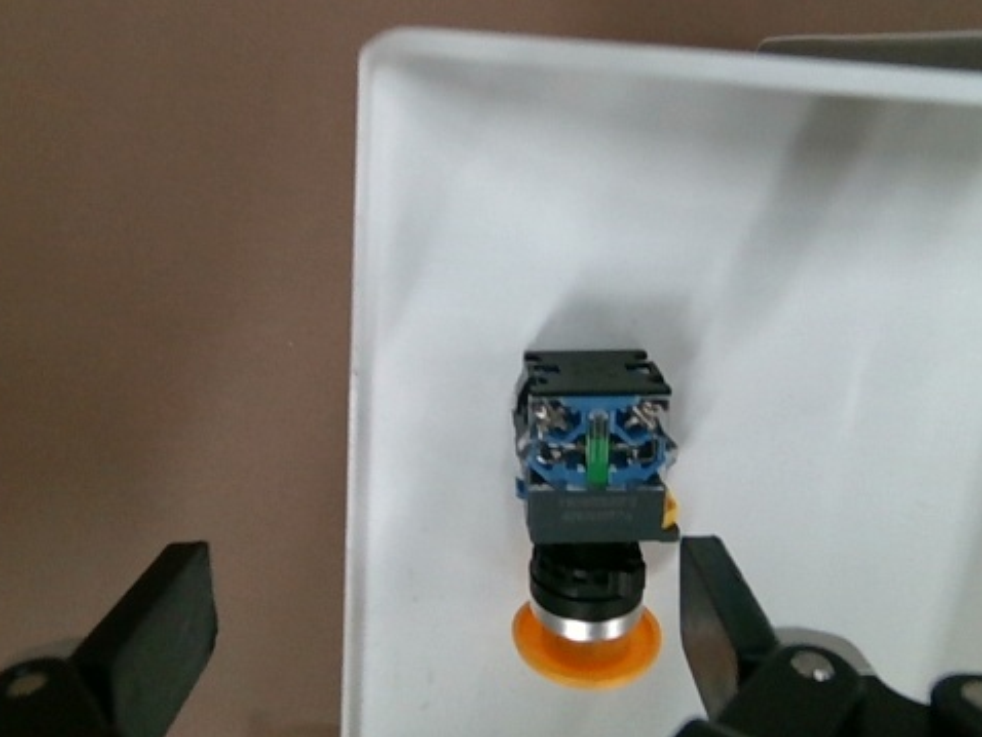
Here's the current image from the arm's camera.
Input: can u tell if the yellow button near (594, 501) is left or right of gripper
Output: Right.
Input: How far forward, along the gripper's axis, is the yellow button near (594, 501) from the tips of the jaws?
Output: Roughly 0.026 m.
